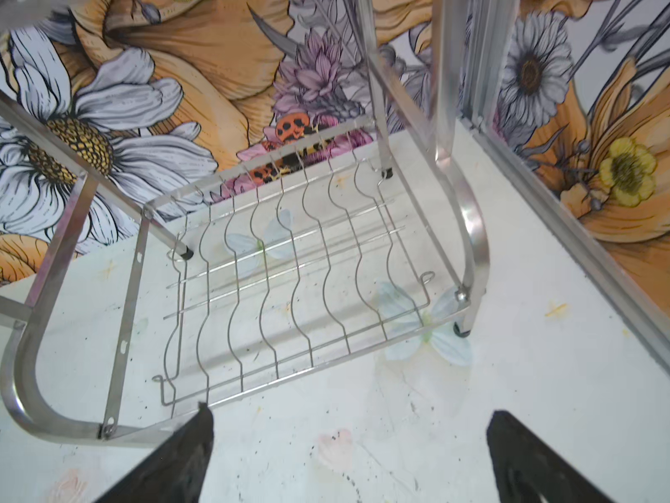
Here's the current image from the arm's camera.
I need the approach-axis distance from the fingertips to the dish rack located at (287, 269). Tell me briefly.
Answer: 26.7 centimeters or so.
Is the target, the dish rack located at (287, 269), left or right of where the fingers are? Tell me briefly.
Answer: Left for the dish rack located at (287, 269).
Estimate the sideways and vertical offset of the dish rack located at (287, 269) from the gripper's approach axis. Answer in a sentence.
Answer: You'd move 8.8 centimeters to the left and 8.6 centimeters down.
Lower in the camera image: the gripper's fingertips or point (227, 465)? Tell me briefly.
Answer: In the camera image, point (227, 465) appears lower than the gripper's fingertips.
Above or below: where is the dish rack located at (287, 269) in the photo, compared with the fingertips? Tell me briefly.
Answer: The dish rack located at (287, 269) appears above the fingertips in the photo.
